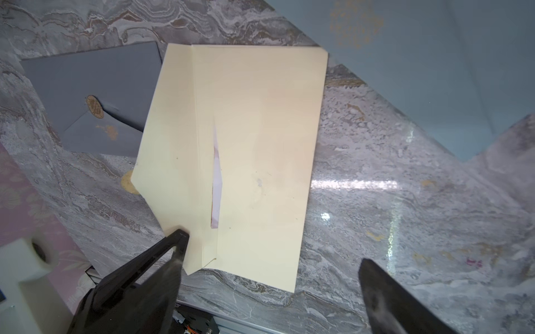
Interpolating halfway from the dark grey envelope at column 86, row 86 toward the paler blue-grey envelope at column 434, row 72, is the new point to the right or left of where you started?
right
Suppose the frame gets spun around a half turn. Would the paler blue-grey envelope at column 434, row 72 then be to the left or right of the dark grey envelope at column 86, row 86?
left
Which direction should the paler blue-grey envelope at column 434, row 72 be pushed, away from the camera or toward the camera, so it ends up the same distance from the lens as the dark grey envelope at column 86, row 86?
away from the camera
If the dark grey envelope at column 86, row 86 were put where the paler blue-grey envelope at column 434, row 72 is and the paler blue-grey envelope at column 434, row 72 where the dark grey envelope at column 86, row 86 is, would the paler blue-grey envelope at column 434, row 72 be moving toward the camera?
no
